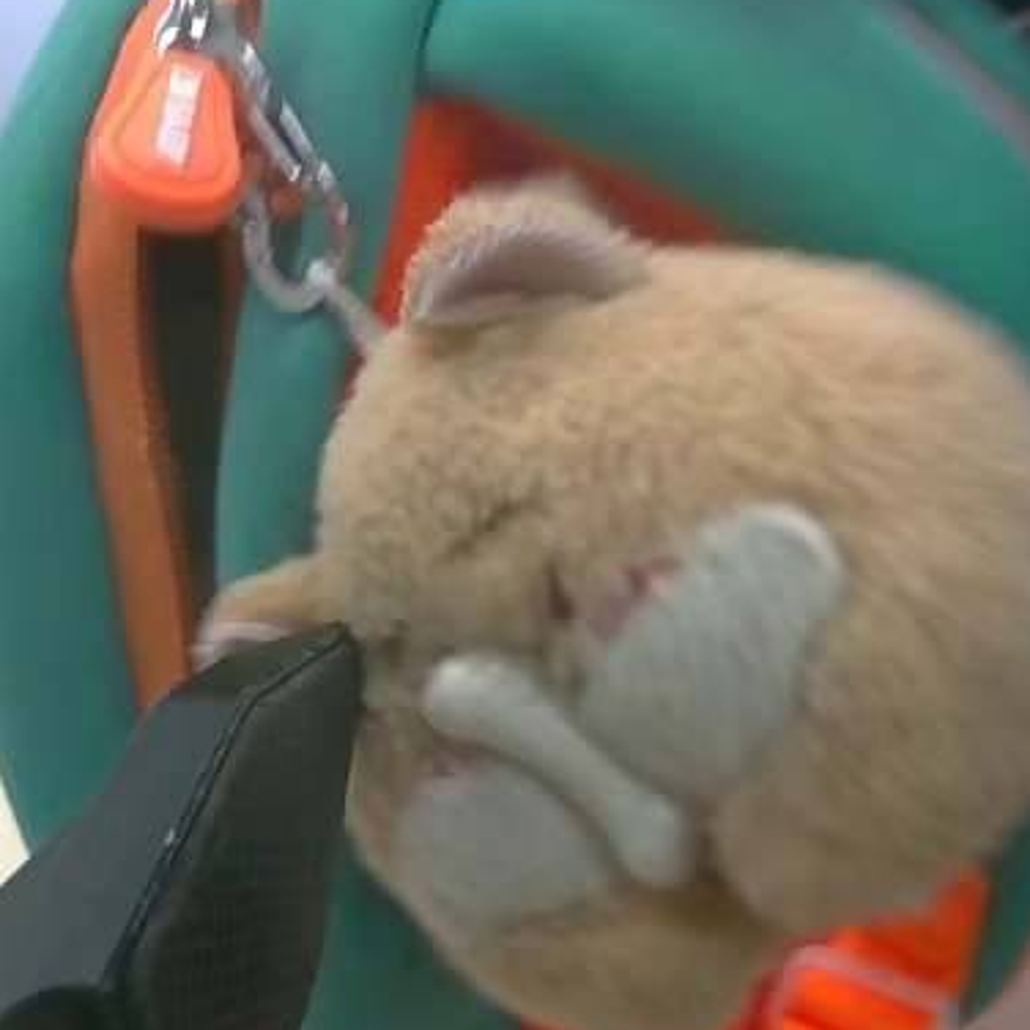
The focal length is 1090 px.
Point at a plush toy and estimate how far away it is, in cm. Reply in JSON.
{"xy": [708, 554], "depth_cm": 8.6}
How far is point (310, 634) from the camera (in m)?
0.097
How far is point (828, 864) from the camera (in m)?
0.088
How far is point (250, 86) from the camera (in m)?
0.111
